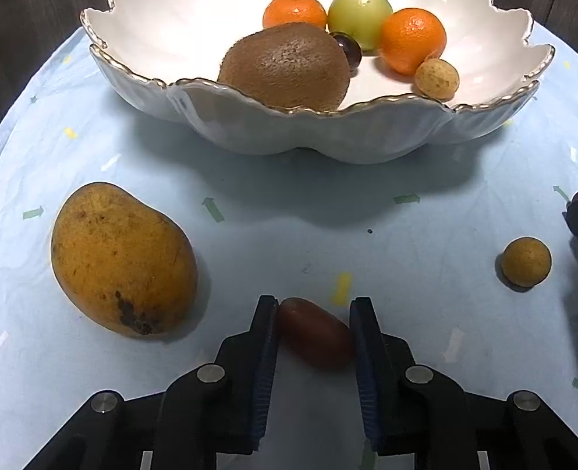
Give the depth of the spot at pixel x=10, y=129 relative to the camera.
7.4 in
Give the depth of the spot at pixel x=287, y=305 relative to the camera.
4.7 in
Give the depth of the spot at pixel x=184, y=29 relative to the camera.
9.0 in
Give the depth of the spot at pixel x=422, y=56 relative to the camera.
7.4 in
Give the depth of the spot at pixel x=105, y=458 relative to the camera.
2.1 in
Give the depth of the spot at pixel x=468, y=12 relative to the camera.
8.3 in
